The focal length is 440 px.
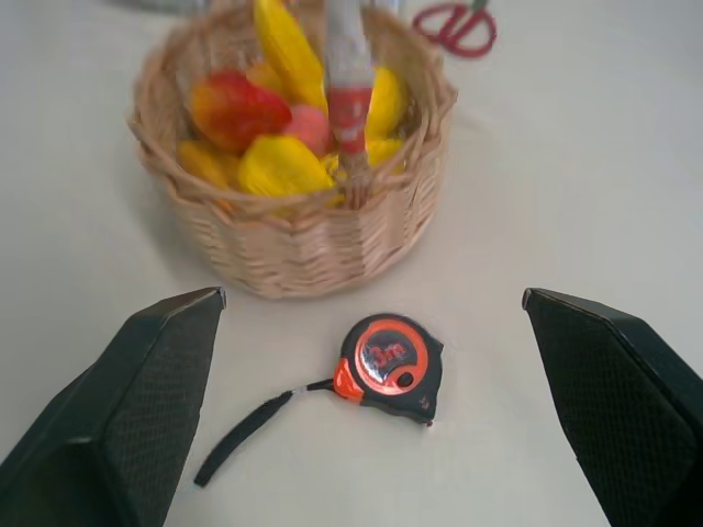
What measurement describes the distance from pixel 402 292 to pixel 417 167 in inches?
3.88

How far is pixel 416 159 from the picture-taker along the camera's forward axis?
0.779ft

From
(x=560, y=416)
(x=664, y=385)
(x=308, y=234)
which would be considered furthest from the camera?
(x=308, y=234)

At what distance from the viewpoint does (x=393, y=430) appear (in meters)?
0.258

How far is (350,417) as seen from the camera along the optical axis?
0.261m

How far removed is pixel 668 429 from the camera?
0.059 meters

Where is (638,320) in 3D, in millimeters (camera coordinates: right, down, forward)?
(50, 10, 73)

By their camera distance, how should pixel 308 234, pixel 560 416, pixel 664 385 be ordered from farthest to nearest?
pixel 308 234 → pixel 560 416 → pixel 664 385

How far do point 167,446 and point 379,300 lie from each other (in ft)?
0.769

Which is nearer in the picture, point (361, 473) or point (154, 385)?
point (154, 385)

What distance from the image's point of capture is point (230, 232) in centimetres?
23.2

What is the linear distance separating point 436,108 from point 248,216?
0.426 feet

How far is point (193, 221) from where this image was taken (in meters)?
0.245

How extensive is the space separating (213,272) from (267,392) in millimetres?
95

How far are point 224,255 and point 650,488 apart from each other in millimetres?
232

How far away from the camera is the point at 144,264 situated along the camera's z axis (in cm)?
31.2

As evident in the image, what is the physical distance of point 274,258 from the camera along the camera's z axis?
0.247 m

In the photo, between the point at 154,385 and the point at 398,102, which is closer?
the point at 154,385

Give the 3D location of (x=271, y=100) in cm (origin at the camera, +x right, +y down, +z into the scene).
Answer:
(-4.6, -10.2, 27.4)

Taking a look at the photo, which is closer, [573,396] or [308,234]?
[573,396]

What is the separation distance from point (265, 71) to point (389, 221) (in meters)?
0.153

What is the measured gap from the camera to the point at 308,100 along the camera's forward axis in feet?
0.966

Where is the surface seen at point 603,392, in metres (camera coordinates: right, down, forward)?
(0.043, 0.022, 0.072)
